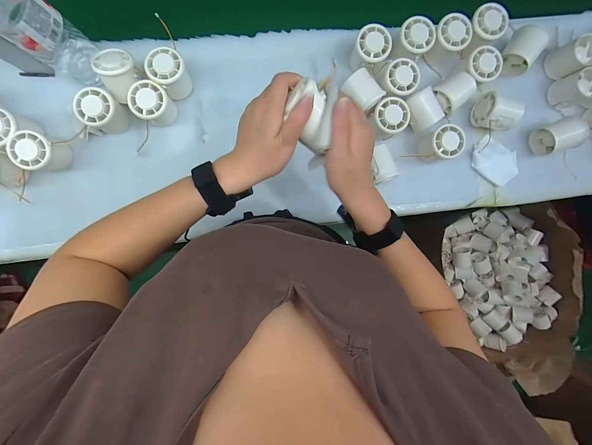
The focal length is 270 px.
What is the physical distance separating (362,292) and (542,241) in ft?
3.529

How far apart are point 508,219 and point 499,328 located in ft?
1.273

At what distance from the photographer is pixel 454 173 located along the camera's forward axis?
0.492 metres

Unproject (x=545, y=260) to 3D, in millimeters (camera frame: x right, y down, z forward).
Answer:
(887, 135, 964)

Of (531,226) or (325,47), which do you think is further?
(531,226)

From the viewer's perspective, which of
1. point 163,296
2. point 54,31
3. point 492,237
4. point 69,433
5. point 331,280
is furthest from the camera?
point 492,237

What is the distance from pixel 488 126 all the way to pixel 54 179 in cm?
72.9

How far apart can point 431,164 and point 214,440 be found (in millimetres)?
505

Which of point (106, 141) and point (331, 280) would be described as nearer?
point (331, 280)

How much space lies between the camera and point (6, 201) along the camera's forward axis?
0.435 metres

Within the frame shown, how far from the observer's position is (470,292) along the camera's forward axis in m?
0.951

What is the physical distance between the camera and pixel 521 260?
905 mm

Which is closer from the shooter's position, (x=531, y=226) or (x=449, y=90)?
(x=449, y=90)

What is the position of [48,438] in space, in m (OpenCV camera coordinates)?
(-0.099, 0.086, 0.108)

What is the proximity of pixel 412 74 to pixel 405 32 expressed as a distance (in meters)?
0.066

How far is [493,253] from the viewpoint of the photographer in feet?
3.028

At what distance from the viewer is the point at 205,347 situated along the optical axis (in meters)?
0.148

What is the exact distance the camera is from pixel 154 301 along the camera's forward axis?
169mm

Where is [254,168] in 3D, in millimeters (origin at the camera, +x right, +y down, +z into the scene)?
(-42, -54, 272)

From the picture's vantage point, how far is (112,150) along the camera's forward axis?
45.5 centimetres

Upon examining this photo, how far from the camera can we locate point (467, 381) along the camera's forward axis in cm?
17.2

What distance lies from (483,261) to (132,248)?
3.458ft

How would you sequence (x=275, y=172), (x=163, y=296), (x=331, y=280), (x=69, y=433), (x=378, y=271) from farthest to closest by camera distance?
(x=275, y=172), (x=378, y=271), (x=331, y=280), (x=163, y=296), (x=69, y=433)
